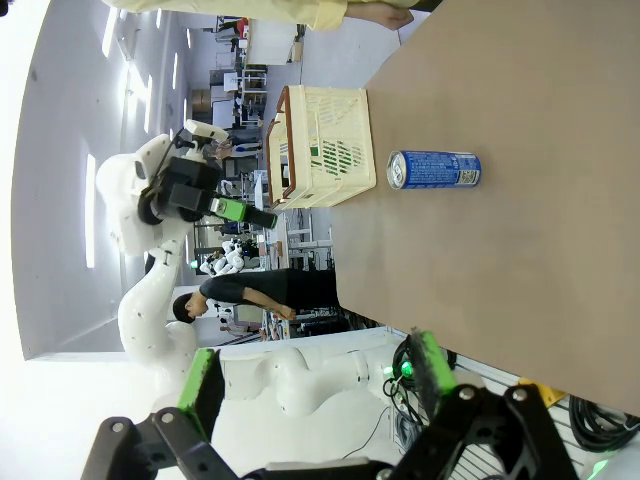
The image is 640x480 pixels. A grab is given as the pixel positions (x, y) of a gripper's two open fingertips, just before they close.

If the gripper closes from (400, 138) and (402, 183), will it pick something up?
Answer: No

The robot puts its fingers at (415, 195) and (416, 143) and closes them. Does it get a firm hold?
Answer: Yes

